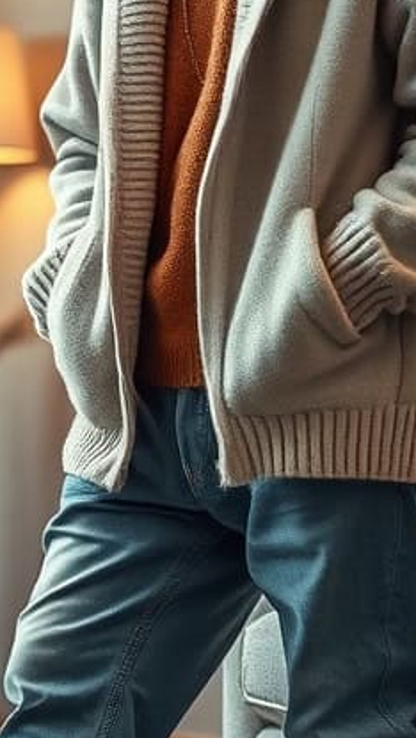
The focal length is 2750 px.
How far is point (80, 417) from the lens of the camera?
2.68 metres

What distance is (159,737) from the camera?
8.87 ft

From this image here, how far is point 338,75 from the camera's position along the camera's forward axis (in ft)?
8.30

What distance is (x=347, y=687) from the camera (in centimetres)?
256

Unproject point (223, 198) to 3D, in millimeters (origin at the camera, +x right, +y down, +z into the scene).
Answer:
(14, -158, 2542)

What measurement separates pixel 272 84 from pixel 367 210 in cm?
17

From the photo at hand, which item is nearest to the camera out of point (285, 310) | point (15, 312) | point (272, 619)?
point (285, 310)

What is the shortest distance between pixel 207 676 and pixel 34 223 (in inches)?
103

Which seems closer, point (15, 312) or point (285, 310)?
point (285, 310)

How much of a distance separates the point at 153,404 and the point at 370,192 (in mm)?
313

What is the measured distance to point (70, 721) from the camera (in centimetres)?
262

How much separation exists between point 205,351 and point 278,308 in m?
0.10

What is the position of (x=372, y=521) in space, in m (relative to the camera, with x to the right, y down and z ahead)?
(0.15, 0.14, 2.55)

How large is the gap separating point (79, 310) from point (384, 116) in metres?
0.35

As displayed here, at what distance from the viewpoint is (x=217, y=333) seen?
2.53 m

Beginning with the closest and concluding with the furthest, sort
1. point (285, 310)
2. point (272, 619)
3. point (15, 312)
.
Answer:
point (285, 310)
point (272, 619)
point (15, 312)

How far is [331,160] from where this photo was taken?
2530 millimetres

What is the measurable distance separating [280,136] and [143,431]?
1.03 ft

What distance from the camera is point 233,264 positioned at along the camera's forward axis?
255 cm

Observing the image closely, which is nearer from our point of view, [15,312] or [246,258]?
[246,258]

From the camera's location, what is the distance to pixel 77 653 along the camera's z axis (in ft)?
8.63

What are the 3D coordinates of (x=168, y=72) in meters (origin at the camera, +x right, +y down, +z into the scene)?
(-0.04, -0.29, 2.66)
